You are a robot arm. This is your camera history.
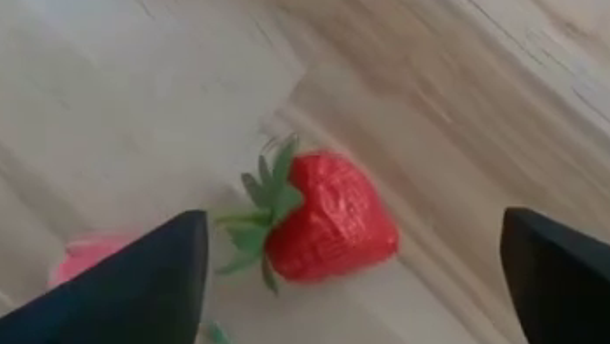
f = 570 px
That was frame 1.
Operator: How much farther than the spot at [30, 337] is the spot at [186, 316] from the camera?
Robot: Approx. 1.2 inches
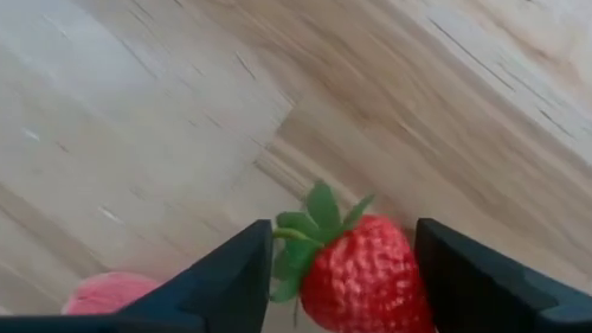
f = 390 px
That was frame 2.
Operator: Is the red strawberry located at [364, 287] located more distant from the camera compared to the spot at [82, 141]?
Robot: No
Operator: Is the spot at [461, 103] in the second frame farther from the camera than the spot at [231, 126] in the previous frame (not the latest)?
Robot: No
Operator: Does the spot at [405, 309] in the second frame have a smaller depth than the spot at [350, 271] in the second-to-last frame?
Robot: Yes
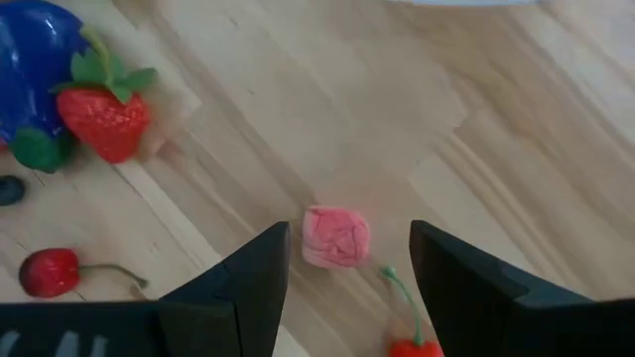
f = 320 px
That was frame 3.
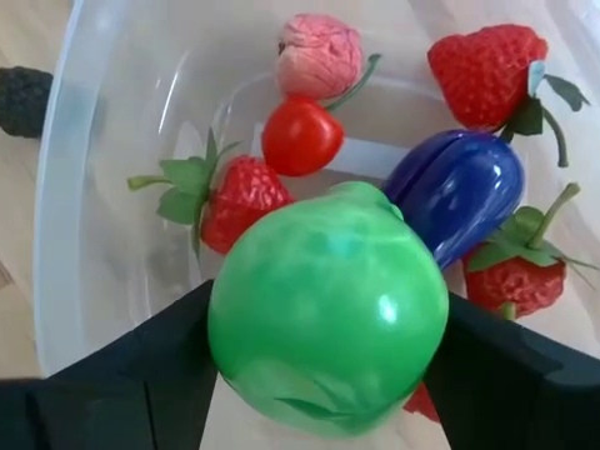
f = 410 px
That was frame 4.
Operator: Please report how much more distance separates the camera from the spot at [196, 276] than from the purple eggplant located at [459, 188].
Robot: Approx. 1.3 inches
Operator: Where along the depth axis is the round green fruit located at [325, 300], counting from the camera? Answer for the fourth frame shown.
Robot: Approx. 2.7 inches
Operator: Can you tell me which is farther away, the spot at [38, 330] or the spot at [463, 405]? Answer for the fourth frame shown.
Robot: The spot at [38, 330]
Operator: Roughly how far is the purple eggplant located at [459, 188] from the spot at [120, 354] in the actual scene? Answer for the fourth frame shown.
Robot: Approx. 3.7 inches
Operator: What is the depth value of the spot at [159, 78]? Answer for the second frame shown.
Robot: Approx. 4.5 inches
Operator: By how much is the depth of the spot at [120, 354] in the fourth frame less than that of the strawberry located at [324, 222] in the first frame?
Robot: 2.4 inches
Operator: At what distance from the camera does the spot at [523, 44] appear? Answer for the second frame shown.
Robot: Approx. 4.1 inches
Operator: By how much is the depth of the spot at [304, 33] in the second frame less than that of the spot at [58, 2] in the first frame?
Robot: 1.9 inches
